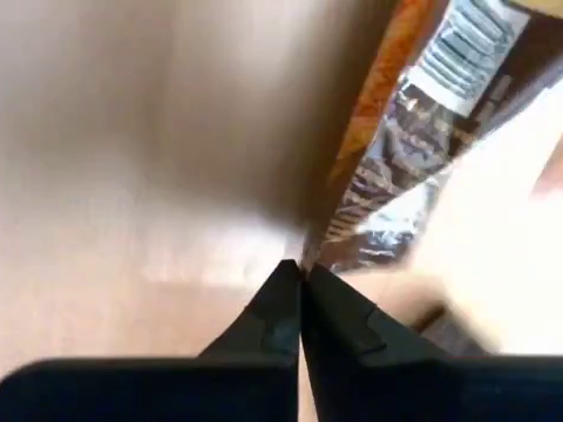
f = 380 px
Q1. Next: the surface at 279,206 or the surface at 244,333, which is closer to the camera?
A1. the surface at 244,333

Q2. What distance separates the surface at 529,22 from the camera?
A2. approx. 108 millimeters

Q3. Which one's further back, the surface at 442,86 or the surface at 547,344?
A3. the surface at 547,344

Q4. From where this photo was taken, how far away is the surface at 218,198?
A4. approx. 119 millimeters

